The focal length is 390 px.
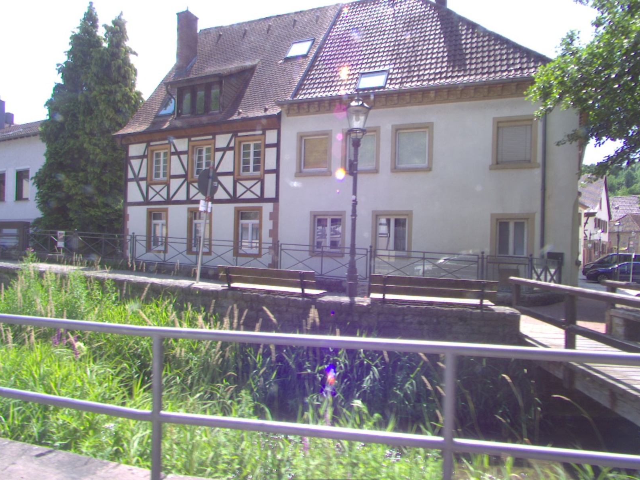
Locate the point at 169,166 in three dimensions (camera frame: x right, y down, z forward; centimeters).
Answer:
(-651, -305, 1726)

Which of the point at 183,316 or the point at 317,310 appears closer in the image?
the point at 317,310

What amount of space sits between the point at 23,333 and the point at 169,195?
10028 millimetres

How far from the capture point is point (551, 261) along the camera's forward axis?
445 inches

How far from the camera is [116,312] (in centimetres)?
775

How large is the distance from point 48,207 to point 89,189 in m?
2.09

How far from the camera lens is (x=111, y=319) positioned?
776cm

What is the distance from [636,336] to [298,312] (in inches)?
215

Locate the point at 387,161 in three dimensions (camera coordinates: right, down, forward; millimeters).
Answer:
(2336, -2602, 13601)

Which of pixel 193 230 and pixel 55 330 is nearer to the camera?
pixel 55 330

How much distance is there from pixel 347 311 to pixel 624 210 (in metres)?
85.4

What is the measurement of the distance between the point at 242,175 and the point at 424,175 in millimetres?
7187

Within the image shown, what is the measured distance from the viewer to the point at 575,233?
11.9 m

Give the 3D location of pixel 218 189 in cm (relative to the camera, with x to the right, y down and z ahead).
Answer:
(-228, -108, 892)

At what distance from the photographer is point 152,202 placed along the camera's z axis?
1766 centimetres

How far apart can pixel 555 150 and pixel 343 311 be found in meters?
9.38

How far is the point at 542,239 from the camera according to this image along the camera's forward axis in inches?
460

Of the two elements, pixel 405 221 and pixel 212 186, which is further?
pixel 405 221

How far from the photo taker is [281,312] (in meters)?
6.88

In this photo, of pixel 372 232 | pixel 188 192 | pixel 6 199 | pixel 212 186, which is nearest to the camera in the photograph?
pixel 212 186

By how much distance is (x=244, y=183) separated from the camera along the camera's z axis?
15.7 metres

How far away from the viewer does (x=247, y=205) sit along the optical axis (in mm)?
15609

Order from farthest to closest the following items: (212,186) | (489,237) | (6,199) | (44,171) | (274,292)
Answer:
(6,199), (44,171), (489,237), (212,186), (274,292)
